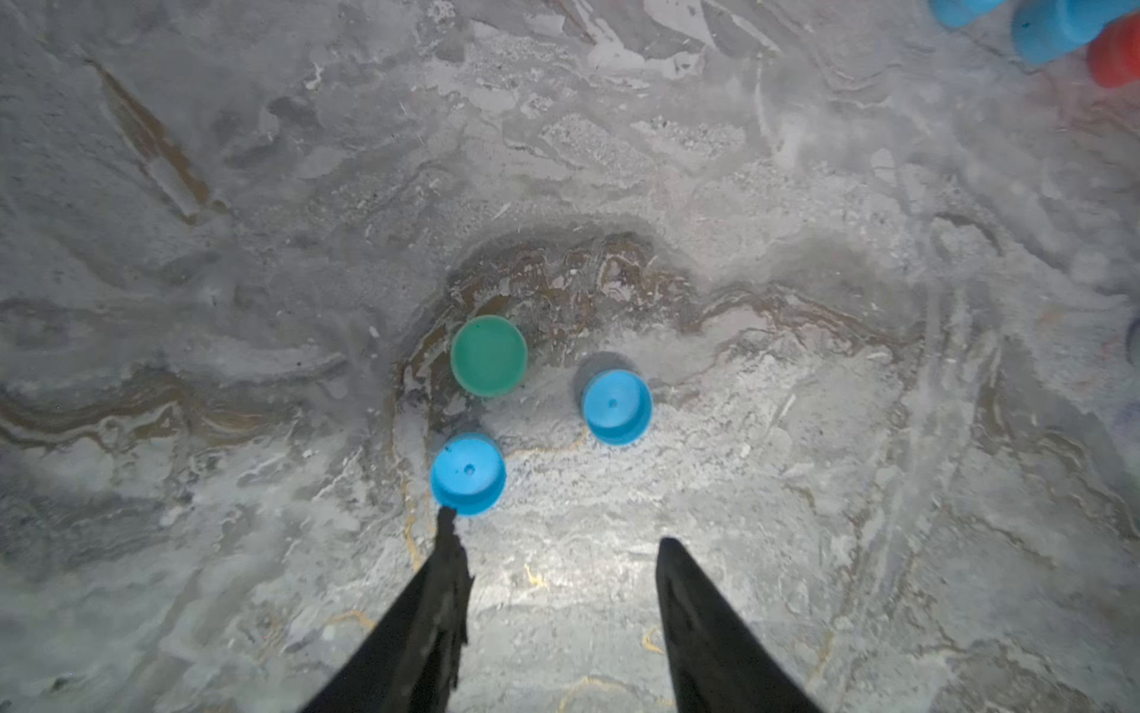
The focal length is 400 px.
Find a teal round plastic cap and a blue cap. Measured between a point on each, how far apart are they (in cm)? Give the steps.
Teal round plastic cap: pixel (488, 347), depth ≈ 14.2 cm
Blue cap: pixel (469, 469), depth ≈ 14.0 cm
Gap in the image plane ≈ 4.0 cm
Depth gap = 14.2 - 14.0 = 0.2 cm
Total distance = √(gap in the image plane² + depth gap²) = √(4.0² + 0.2²) = 4.0 cm
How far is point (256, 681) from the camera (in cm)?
13.7
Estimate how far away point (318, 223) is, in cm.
13.6
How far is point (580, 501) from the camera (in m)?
0.153
